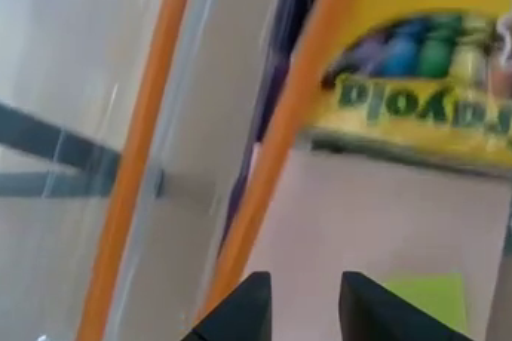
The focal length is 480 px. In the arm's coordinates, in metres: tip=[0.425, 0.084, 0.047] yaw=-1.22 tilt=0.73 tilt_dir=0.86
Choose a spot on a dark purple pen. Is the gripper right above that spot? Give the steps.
Dark purple pen: at (293, 15)
Spot straight below the gripper: (346, 310)
Gap right in the picture ≈ -0.013 m
Gap up in the picture ≈ 0.109 m
Picture right, in the arm's axes = (cos(yaw), sin(yaw)) = (cos(-1.22), sin(-1.22)) = (0.344, -0.939)
Picture up, in the arm's axes = (-sin(yaw), cos(yaw)) = (0.939, 0.344)
Move = gap right × picture right + gap up × picture up = -0.013 × (0.344, -0.939) + 0.109 × (0.939, 0.344) = (0.098, 0.050) m
Target = tip + move = (0.425, 0.084) + (0.098, 0.050) = (0.523, 0.134) m
Distance to move = √(0.098² + 0.050²) = 0.110 m
Lined up (within 0.02 m)? 0.110 ≥ 0.02, so no
